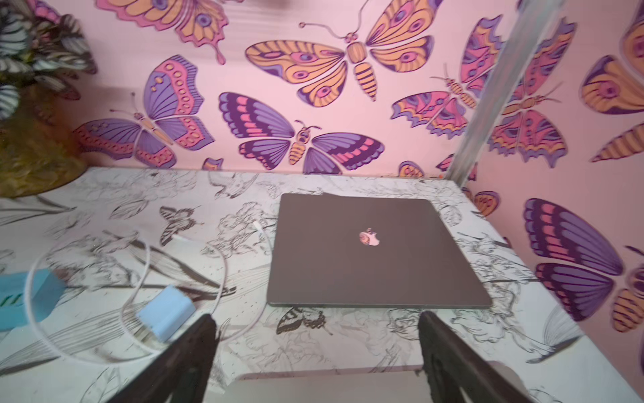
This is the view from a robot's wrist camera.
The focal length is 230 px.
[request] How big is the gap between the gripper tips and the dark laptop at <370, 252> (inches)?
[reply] 10.8
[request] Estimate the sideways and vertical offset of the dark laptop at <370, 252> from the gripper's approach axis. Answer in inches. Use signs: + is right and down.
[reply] [3.2, 5.6]
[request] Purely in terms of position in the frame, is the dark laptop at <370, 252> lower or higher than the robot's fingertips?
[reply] higher
